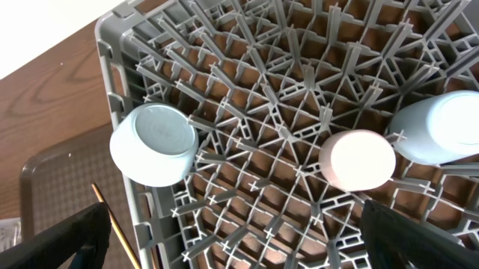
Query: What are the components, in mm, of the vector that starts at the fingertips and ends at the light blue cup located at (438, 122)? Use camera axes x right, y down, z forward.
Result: (181, -45, 122)
